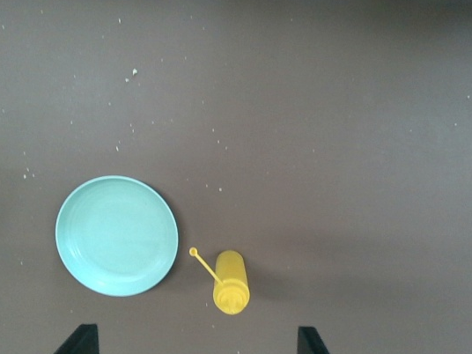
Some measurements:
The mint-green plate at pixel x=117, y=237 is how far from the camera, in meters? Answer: 0.572
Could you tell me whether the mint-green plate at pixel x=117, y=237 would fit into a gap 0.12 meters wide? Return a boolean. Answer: False
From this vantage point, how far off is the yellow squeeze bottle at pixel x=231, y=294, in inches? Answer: 17.0
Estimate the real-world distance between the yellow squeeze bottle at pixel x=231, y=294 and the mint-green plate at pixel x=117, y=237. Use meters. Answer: 0.243
